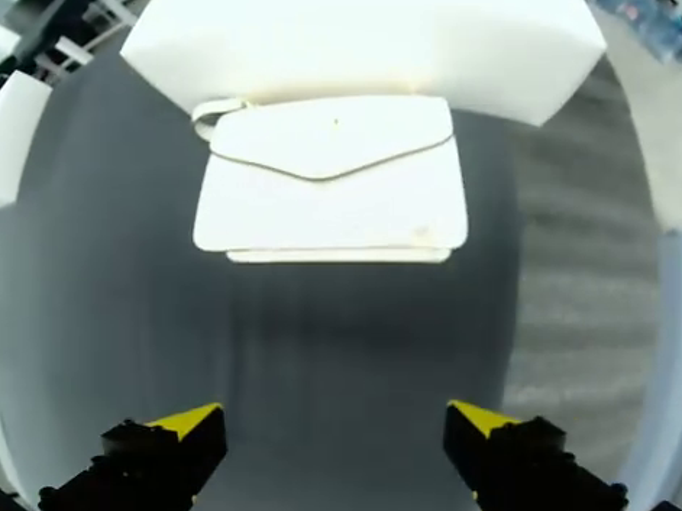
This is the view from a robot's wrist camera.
(1) How far is the spot at (542, 348) from where the picture was taken?
Options: 8.9 in | 13.3 in
Solution: 8.9 in
(2) How far is the spot at (299, 186) from where the picture was taken?
Options: 14.1 in | 8.2 in
Solution: 8.2 in
(3) How far is the spot at (251, 235) from where the picture was taken?
Options: 14.9 in | 2.5 in | 4.5 in | 8.2 in
Solution: 8.2 in
